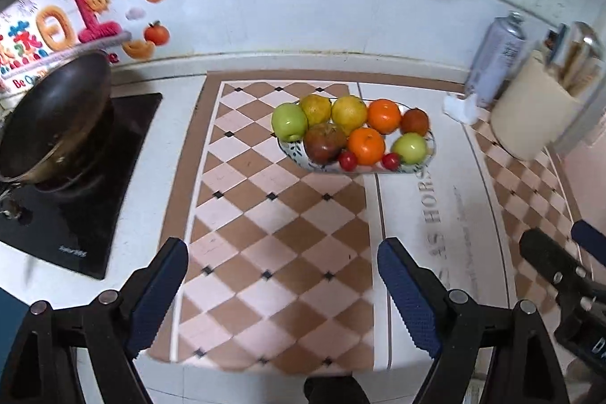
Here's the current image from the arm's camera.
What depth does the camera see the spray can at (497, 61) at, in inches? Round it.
16 inches

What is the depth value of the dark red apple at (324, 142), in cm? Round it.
39 centimeters

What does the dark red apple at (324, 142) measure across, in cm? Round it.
6 centimeters

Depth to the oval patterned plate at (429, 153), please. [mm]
412 millimeters

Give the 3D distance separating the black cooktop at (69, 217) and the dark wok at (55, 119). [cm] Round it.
22 centimeters

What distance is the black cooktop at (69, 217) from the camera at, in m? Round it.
0.38 meters

